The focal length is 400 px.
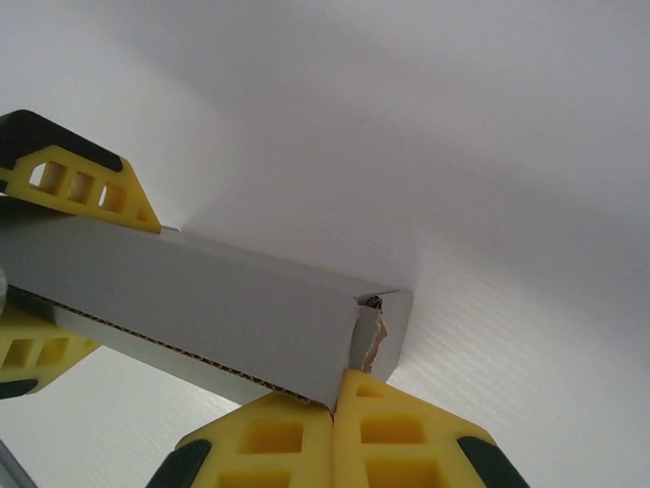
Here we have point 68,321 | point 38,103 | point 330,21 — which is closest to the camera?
point 68,321

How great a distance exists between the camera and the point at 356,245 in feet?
0.682

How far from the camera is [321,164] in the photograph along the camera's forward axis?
220 millimetres

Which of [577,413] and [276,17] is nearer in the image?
[577,413]

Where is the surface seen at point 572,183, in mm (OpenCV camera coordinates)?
(112, -27, 179)

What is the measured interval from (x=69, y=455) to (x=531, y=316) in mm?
288

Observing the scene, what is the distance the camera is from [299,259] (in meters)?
0.217

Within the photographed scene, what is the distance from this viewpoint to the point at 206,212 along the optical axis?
240mm

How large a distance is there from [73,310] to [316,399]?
0.067 metres

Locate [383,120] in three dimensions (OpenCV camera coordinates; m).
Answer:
(0.030, -0.065, 0.211)

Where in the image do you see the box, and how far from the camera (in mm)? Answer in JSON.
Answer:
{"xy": [204, 306], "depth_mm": 90}

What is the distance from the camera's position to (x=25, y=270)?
0.110 metres

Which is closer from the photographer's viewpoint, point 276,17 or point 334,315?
point 334,315

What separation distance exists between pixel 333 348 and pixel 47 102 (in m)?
0.329

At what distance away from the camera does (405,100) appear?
0.209 m

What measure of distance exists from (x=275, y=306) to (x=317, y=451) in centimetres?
3.4

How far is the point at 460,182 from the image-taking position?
19.5 cm

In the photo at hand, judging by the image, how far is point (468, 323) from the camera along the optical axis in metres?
0.186
